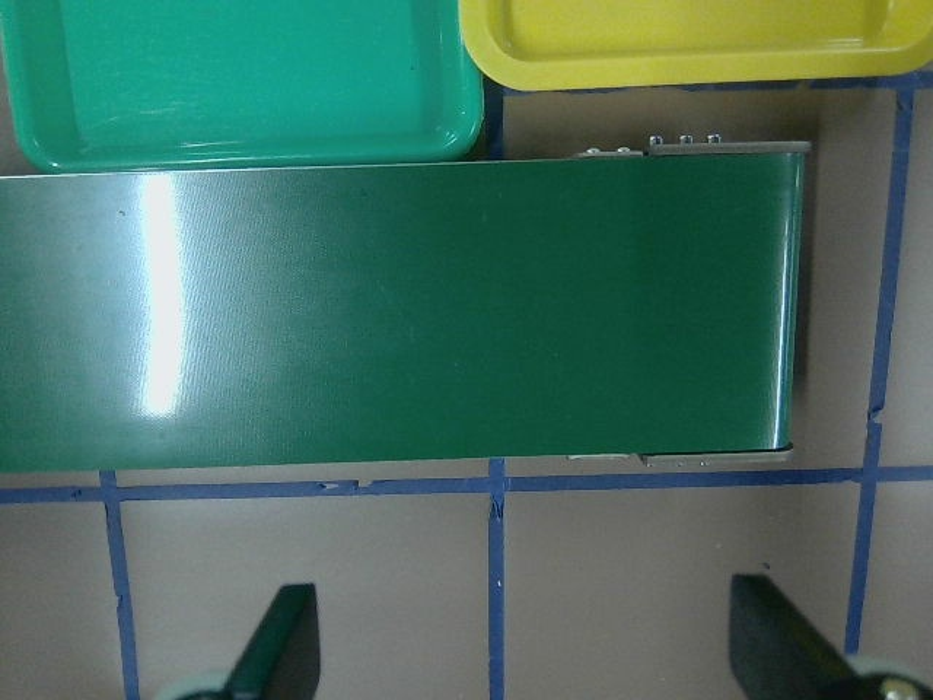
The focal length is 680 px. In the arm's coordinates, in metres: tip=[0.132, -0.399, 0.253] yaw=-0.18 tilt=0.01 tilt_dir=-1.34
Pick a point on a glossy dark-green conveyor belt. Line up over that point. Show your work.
Glossy dark-green conveyor belt: at (585, 305)
Going straight down, the gripper lands at: (491, 417)
Gap right in the picture ≈ 0.047 m
Gap up in the picture ≈ 0.056 m
Picture right, in the arm's axes = (cos(yaw), sin(yaw)) = (cos(-0.18), sin(-0.18)) = (0.984, -0.179)
Picture up, in the arm's axes = (-sin(yaw), cos(yaw)) = (0.179, 0.984)
Move = gap right · picture right + gap up · picture up = 0.047 · (0.984, -0.179) + 0.056 · (0.179, 0.984) = (0.056, 0.047) m
Target = tip + move = (0.132, -0.399) + (0.056, 0.047) = (0.188, -0.352) m
Distance to move = √(0.056² + 0.047²) = 0.073 m
Lined up before moving (within 0.02 m)? 0.073 ≥ 0.02, so no
